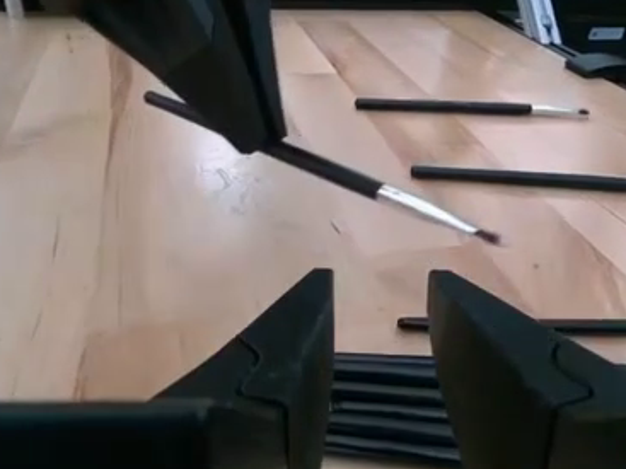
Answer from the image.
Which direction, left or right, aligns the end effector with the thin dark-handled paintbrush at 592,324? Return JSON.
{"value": "right"}
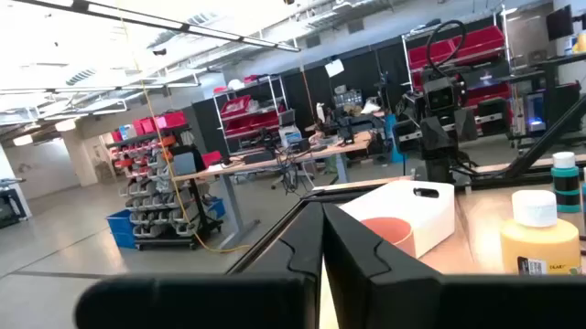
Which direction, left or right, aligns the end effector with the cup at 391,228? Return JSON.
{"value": "right"}
